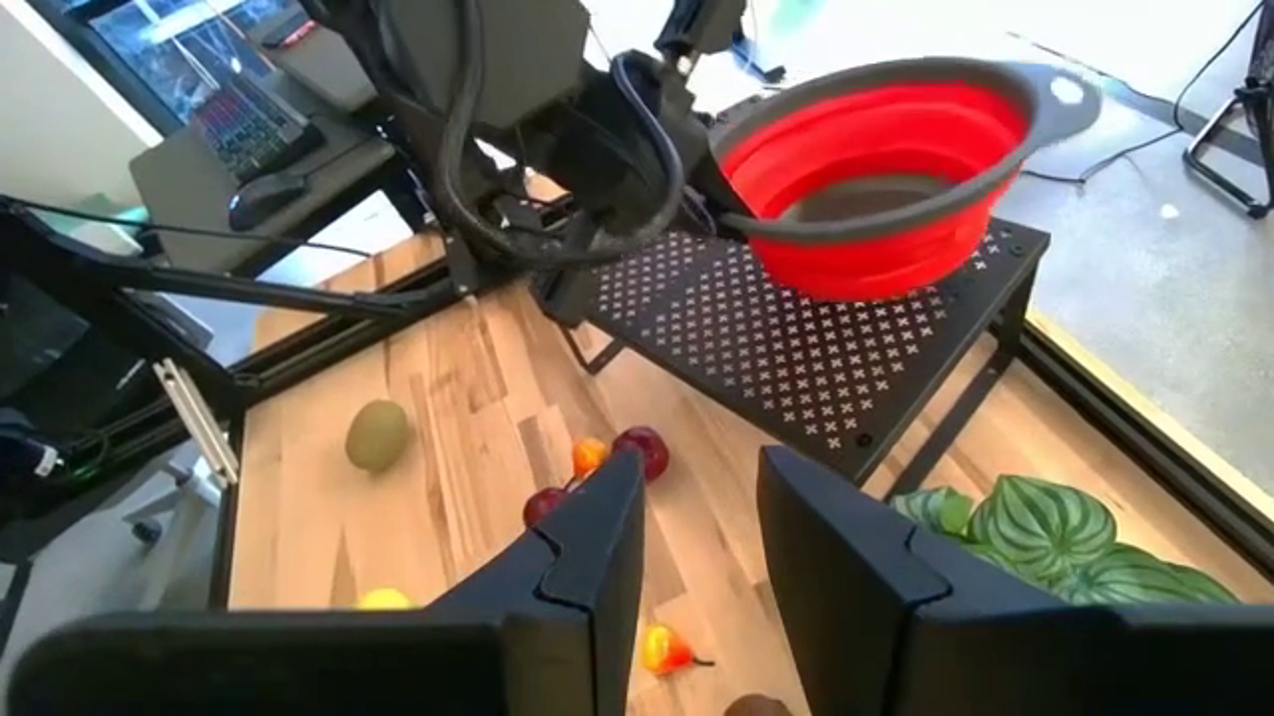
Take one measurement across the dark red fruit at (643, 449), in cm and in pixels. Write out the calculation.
Actual size ≈ 4.6 cm
Edges: (623, 432), (665, 469)
Apparent size = sqrt((665 - 623)^2 + (469 - 432)^2) = 56 px
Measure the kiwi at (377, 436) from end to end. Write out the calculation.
Actual size ≈ 6.9 cm
Edges: (362, 468), (394, 404)
Apparent size = sqrt((394 - 362)^2 + (468 - 404)^2) = 72 px
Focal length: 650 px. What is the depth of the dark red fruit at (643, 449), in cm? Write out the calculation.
Depth = focal length * actual size / apparent size = 650 * 4.6 / 56 = 53.4 cm
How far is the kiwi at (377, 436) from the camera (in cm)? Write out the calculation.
Depth = focal length * actual size / apparent size = 650 * 6.9 / 72 = 62.3 cm
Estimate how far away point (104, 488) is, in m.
0.800
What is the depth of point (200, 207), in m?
1.009
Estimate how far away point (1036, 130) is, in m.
0.327
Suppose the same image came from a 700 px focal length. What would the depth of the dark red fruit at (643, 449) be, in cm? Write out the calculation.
Depth = focal length * actual size / apparent size = 700 * 4.6 / 56 = 57.5 cm
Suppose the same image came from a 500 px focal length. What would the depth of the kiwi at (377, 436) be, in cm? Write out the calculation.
Depth = focal length * actual size / apparent size = 500 * 6.9 / 72 = 47.9 cm
